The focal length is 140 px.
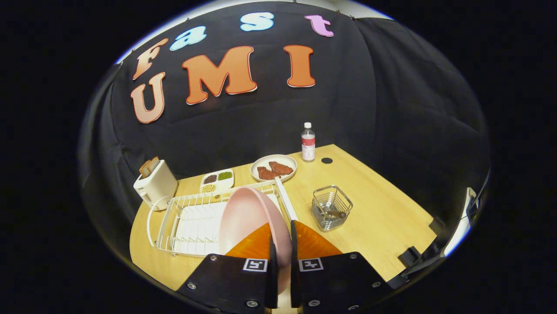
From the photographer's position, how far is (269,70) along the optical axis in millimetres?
535

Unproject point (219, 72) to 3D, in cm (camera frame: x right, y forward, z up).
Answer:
(-28.8, 47.6, 47.2)

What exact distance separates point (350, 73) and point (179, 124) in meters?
0.99

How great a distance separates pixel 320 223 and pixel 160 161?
2.147ft

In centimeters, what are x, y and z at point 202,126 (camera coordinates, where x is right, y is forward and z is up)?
(-38.6, 59.5, 20.4)

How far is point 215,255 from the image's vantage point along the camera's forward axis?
0.06 m

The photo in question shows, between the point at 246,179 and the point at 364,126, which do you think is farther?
the point at 364,126

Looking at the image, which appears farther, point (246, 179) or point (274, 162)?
point (274, 162)

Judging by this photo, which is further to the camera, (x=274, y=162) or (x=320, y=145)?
(x=320, y=145)

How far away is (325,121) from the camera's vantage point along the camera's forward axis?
0.74 meters

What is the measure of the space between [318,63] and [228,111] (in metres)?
0.55

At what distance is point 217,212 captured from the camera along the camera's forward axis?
403mm

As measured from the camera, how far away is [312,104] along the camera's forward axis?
0.68 meters

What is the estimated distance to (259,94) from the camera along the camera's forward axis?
59.1 centimetres

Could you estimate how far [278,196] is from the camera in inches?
17.63

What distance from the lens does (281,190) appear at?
31.8cm

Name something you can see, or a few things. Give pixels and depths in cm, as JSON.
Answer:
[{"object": "pink plate", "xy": [246, 216], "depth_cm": 21.4}, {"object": "wooden table", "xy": [383, 218], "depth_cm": 29.3}, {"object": "white dish rack", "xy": [187, 222], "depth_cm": 35.7}]

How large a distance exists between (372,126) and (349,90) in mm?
334
